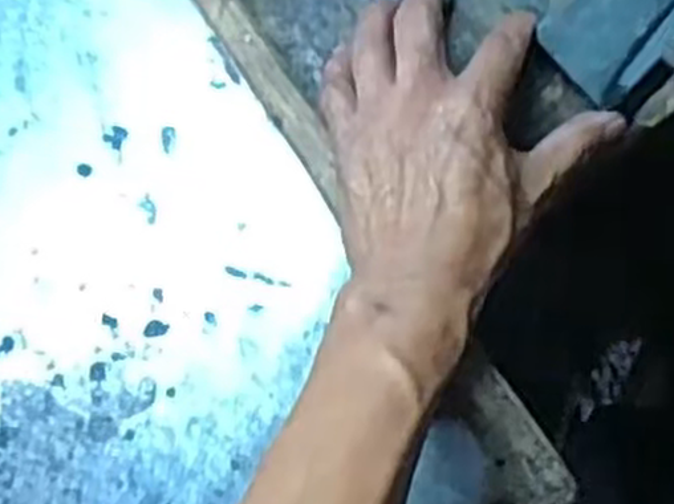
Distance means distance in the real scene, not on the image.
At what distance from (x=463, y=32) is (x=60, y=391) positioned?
25.3cm

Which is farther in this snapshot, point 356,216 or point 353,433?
point 356,216

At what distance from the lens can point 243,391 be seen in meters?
0.472

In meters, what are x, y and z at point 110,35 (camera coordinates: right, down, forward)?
(-0.107, -0.103, 0.494)

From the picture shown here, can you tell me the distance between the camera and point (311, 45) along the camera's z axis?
49.7cm

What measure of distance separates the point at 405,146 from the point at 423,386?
103 mm

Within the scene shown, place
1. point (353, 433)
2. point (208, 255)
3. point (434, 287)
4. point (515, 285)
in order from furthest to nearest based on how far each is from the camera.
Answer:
point (515, 285)
point (208, 255)
point (434, 287)
point (353, 433)

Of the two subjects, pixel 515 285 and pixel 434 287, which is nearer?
pixel 434 287

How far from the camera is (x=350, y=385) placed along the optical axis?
377mm

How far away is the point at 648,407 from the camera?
4.064ft

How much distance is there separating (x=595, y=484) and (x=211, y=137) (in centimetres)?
90.5

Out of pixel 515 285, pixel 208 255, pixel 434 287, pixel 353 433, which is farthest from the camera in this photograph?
pixel 515 285

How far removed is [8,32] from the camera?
1.655 feet

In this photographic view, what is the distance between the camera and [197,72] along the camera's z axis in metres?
0.477

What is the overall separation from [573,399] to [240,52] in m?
0.870

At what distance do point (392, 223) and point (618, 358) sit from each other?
88.0 cm

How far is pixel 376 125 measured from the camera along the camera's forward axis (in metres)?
0.432

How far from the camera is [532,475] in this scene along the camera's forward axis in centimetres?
43.9

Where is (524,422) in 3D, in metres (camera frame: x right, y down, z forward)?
(0.081, 0.074, 0.442)

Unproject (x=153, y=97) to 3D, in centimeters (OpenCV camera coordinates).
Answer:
(-8.6, -7.3, 48.8)

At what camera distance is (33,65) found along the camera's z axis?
502mm

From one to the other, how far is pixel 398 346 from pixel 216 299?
0.121 m

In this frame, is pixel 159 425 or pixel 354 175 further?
pixel 159 425
